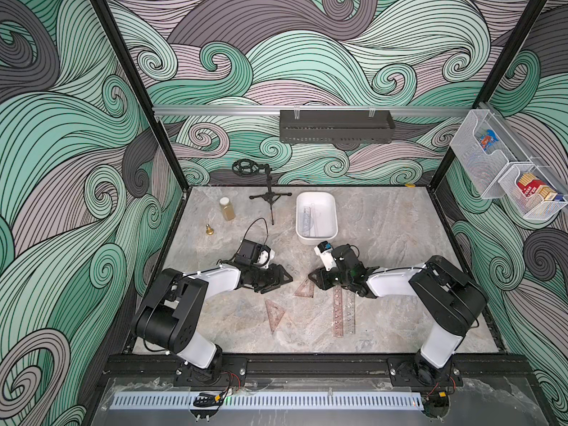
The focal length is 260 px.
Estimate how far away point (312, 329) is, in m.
0.831
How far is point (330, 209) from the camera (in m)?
1.130
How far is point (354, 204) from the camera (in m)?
1.170
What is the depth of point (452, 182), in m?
1.136
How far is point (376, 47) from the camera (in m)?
0.828
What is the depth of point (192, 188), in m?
1.233
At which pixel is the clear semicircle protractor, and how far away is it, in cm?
(307, 220), 110.7 cm
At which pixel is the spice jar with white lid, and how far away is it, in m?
(228, 214), 1.087 m
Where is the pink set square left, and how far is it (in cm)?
(275, 313), 85.6 cm
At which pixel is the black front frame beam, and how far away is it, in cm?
(107, 365), 76.3 cm
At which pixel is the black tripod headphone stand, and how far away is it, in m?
(247, 168), 0.970 m
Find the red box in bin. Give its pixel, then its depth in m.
(531, 186), 0.666 m
